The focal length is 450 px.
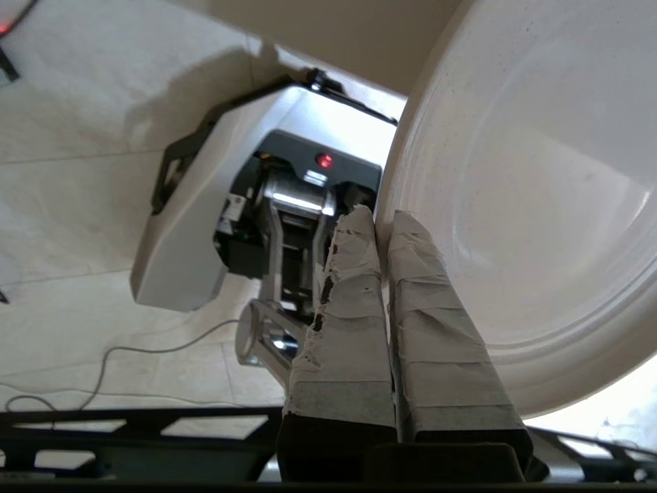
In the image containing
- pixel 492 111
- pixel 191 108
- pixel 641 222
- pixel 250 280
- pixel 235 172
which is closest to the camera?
pixel 492 111

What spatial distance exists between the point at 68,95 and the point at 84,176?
0.187 metres

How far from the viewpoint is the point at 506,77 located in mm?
143

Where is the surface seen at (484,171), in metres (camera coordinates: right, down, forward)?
(0.056, -0.027, 0.158)

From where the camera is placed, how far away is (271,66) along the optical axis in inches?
39.89

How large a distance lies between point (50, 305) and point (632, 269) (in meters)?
1.399

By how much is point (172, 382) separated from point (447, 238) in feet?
5.028

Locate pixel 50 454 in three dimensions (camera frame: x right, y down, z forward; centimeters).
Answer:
(-17.9, 13.5, 29.0)

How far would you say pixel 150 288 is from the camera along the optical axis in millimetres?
983

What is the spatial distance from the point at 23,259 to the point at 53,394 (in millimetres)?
534

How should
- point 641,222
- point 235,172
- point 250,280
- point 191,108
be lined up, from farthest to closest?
point 250,280
point 191,108
point 235,172
point 641,222

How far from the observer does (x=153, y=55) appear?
0.953m

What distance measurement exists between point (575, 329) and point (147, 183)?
3.551 ft

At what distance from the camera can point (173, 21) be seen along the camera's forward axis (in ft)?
3.048

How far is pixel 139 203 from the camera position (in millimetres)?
1128

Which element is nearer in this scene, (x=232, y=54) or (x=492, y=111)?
(x=492, y=111)

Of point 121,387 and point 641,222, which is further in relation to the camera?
point 121,387

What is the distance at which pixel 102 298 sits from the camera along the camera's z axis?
4.151 feet

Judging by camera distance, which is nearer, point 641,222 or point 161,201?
point 641,222

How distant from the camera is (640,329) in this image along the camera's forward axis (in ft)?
0.613

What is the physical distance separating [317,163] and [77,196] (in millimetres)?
612

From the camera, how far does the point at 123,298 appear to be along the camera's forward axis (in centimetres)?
128.3

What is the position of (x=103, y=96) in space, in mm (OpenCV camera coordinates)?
(-484, -324, 978)
